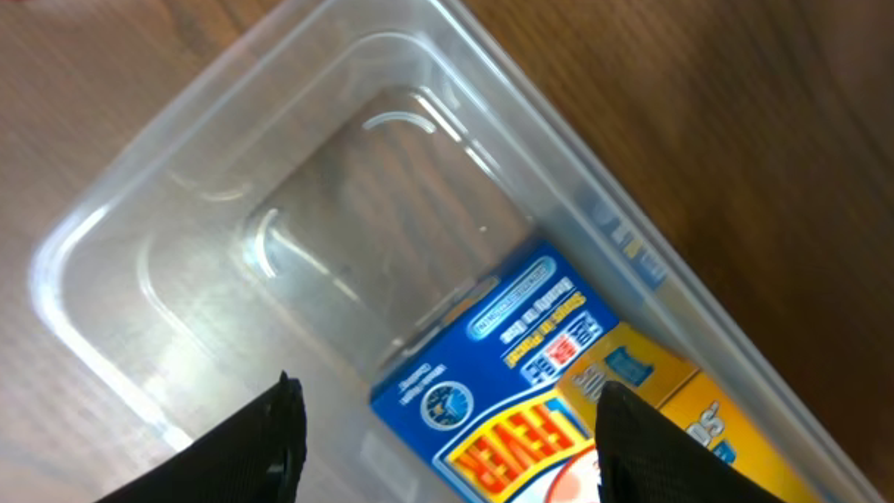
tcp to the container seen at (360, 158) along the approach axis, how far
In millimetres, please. Estimated 140 millimetres.
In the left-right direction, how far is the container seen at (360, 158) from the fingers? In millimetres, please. 41 millimetres to the left, roughly.
